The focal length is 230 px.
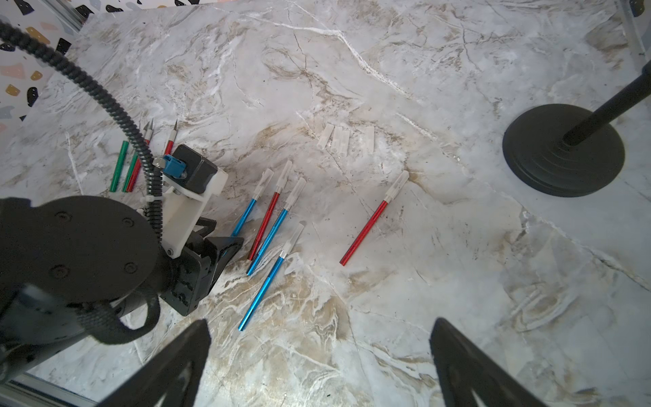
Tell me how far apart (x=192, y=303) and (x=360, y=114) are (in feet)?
1.043

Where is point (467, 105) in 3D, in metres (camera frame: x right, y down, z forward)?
(0.210, -0.128, 0.325)

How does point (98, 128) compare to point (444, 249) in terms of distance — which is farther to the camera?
point (98, 128)

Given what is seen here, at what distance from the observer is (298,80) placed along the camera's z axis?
15.75 inches

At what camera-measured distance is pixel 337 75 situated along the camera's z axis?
387 millimetres

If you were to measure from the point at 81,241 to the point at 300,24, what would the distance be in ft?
1.579

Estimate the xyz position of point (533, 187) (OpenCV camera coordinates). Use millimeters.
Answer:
(255, -17, 273)

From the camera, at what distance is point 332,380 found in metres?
0.250

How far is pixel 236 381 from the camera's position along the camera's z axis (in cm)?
26.7

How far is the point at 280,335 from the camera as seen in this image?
274mm

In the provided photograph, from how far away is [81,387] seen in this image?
0.298m

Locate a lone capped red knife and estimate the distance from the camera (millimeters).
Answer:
[367,232], 289 millimeters

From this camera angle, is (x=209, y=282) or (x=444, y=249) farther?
(x=444, y=249)

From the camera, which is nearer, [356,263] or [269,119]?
[356,263]

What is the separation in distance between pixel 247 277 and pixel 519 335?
31.1cm

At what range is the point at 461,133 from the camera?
31.4 cm

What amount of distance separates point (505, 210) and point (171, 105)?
565 millimetres

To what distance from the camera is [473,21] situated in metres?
0.371
